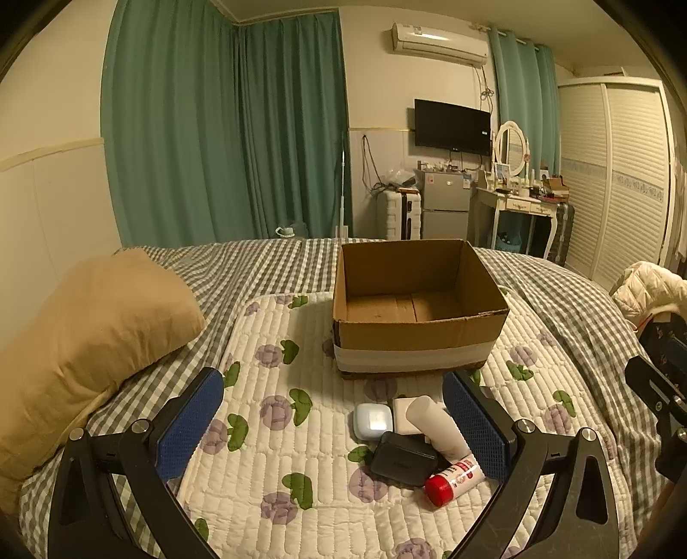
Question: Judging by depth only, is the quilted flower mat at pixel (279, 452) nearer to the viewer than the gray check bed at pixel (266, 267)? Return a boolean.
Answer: True

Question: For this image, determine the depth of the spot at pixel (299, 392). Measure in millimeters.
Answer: 317 millimeters, roughly.

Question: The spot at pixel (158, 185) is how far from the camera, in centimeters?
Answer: I'd estimate 100.6 centimeters.

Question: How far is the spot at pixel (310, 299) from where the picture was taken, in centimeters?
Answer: Roughly 48.3 centimeters from the viewpoint.

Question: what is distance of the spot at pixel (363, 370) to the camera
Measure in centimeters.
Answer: The depth is 32.2 centimeters.

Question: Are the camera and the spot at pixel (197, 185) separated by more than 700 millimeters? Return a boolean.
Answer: True

